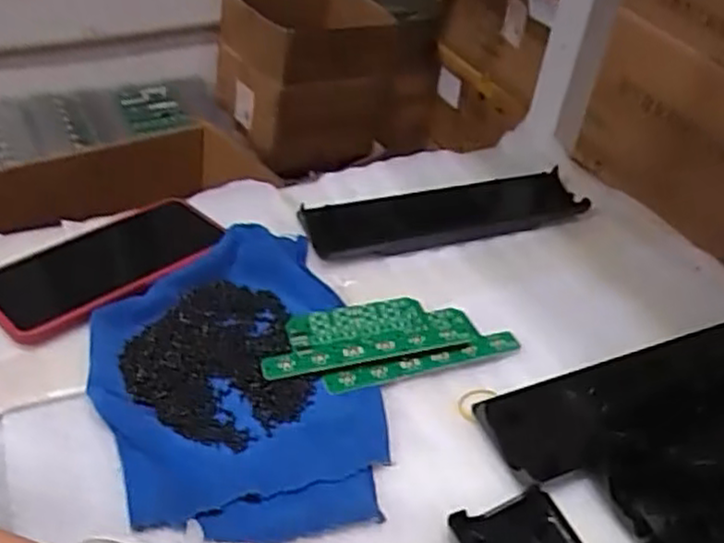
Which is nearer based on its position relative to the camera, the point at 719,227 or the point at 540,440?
the point at 540,440

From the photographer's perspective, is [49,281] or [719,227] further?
[719,227]

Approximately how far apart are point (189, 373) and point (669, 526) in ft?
0.951

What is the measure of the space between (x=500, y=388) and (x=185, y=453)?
19.9cm

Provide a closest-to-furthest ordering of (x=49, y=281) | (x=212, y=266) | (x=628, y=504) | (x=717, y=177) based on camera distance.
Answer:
1. (x=628, y=504)
2. (x=212, y=266)
3. (x=49, y=281)
4. (x=717, y=177)

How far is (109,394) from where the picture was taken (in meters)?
0.441

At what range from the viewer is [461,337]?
0.502 metres

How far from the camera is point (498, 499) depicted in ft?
1.355

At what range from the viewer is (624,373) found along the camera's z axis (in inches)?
18.98

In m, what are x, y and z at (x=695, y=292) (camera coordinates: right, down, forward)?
(0.262, 0.016, 0.573)

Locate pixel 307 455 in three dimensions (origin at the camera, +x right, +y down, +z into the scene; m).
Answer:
(-0.031, 0.105, 0.426)

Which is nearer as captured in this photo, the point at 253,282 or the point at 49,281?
the point at 253,282

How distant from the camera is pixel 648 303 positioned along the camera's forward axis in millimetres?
576

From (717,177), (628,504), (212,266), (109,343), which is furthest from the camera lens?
(717,177)

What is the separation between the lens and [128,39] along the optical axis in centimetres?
161.9

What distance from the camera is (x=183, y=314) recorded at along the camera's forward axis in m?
0.500

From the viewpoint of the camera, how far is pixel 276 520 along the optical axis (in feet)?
1.306

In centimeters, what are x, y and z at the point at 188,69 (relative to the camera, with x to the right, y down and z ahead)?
(-40.0, -46.7, 173.3)

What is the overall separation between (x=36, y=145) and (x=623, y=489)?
1514 mm

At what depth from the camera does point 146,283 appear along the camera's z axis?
1.657 feet

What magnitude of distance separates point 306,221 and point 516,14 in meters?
1.131

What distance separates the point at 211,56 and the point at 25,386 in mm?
1416

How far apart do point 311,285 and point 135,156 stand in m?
0.673
